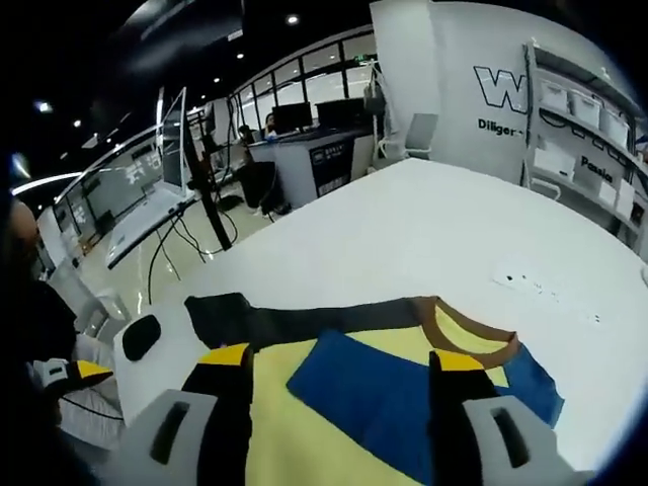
Question: Say the depth of pixel 409,418. [centimeters] No need to be exact. Format: JSON
Answer: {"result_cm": 14}

Question: What's the distance to pixel 505,307 from the camera position (centimeters)? No need to be exact. Format: JSON
Answer: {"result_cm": 22}

Question: Tell me the distance from the camera to the collar at pixel 472,334. [centimeters] No need to be exact. Format: JSON
Answer: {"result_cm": 20}

